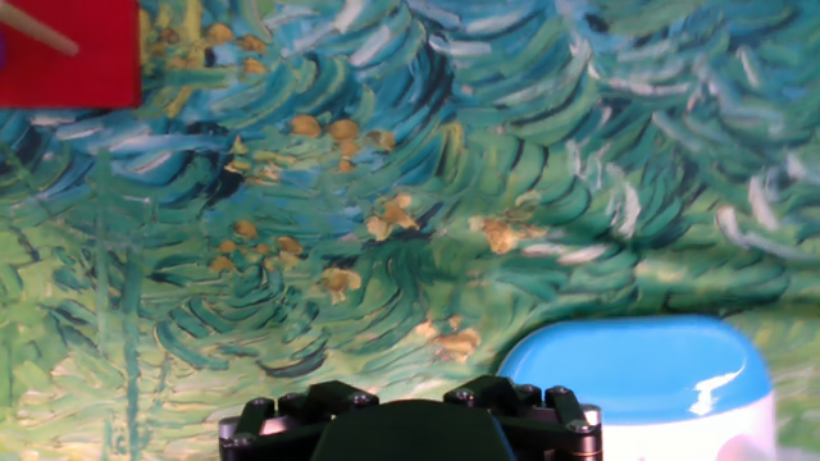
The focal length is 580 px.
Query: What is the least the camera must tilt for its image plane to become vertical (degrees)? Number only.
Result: 86
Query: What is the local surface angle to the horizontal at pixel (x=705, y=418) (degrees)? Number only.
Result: 9
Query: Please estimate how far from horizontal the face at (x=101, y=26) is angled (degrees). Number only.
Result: 4
